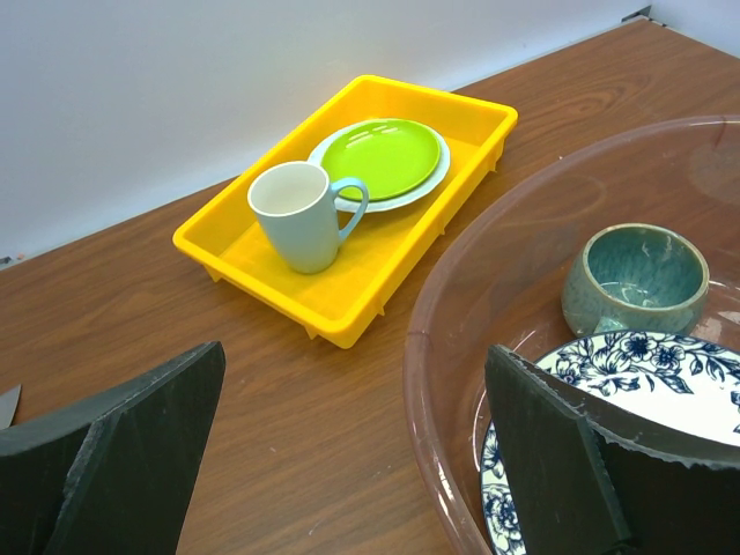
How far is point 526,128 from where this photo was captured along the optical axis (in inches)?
24.52

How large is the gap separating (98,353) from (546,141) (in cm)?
60.5

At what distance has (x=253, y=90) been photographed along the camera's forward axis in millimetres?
611

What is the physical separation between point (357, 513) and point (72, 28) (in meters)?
0.574

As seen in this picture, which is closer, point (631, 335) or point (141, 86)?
point (631, 335)

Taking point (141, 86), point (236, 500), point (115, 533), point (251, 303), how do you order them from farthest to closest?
1. point (141, 86)
2. point (251, 303)
3. point (236, 500)
4. point (115, 533)

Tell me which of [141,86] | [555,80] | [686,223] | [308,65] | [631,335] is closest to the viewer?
[631,335]

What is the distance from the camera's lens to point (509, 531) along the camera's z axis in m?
0.277

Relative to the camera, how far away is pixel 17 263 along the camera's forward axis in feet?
2.064

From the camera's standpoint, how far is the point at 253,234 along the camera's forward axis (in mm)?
563

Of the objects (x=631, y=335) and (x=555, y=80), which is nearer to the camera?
(x=631, y=335)

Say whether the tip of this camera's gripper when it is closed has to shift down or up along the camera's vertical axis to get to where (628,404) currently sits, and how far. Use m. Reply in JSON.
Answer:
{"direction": "down", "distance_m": 0.061}

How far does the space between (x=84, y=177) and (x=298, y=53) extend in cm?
32.9

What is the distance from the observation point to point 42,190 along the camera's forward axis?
58.1 cm

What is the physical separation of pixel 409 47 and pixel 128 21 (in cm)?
37.0

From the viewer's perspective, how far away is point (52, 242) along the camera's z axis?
63.0 cm

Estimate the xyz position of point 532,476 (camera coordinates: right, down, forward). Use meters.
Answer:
(0.036, 0.046, 0.105)

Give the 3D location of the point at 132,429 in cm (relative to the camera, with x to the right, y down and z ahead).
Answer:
(-5.1, 3.1, 9.3)

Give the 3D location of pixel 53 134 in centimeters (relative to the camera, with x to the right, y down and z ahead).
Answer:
(-39.6, -18.0, 54.5)

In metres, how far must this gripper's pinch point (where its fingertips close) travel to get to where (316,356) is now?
0.309

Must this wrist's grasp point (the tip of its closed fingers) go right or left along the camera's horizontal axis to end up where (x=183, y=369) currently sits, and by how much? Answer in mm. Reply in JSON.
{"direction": "left", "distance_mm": 43}

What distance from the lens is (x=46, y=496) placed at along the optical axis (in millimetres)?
69

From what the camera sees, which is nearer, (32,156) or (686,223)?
(686,223)

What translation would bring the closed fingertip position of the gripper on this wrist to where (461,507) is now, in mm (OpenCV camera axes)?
(48, 81, 60)

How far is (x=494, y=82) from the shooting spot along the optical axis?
2.311 feet

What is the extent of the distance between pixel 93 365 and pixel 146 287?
0.106 m

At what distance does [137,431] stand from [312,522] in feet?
1.013
